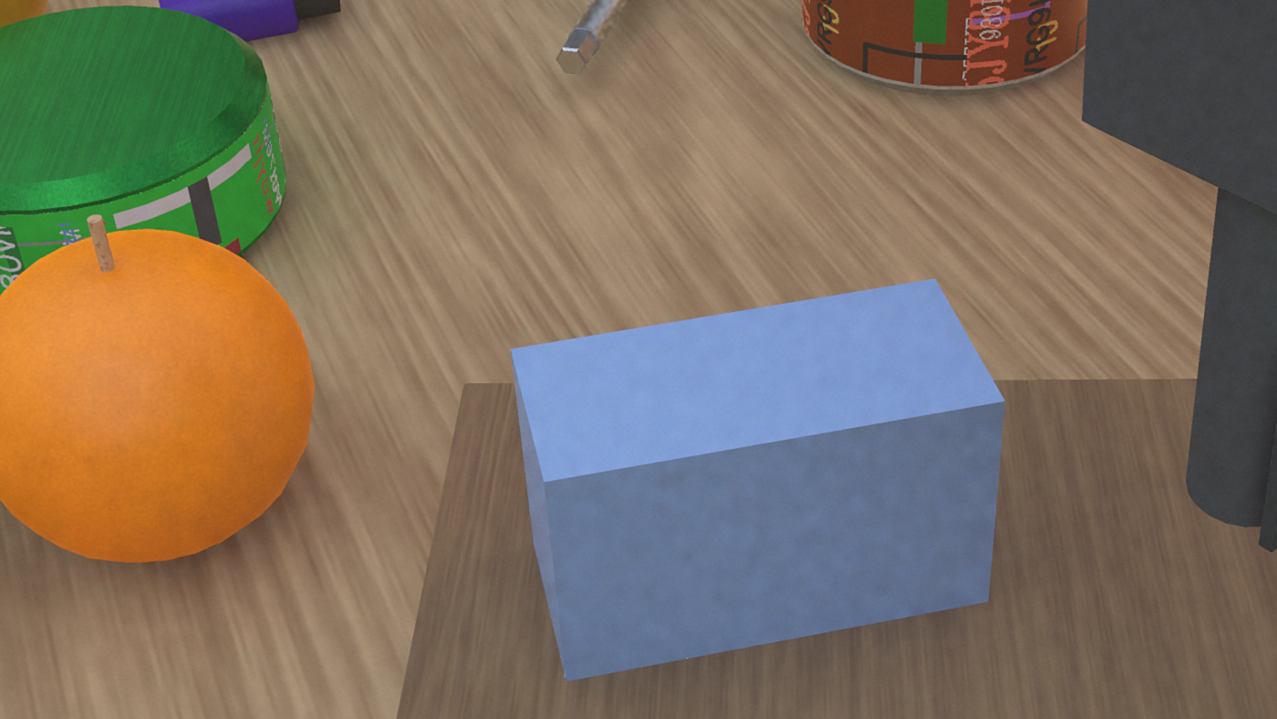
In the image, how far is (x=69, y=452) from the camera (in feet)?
1.041

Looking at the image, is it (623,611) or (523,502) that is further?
(523,502)

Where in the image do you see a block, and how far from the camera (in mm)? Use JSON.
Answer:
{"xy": [758, 475], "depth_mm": 304}

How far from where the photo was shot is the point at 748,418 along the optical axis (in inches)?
12.00

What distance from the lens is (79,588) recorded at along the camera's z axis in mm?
348

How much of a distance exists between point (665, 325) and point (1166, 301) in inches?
5.05

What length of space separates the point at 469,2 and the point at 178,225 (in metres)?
0.143

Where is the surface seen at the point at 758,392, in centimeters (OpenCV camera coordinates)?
(1.9, 0.5, 31.0)

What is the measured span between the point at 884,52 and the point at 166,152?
172mm

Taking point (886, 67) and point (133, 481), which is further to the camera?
point (886, 67)

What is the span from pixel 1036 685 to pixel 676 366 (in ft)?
0.261

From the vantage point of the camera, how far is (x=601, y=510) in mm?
301

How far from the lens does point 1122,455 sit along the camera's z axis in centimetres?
36.0

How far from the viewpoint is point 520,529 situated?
0.353 metres

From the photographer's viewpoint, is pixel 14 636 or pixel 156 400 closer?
pixel 156 400

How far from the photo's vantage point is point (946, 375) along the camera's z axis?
311 millimetres

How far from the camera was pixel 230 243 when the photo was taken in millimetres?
419

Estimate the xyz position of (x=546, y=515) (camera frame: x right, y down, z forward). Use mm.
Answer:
(-14, 25, 302)
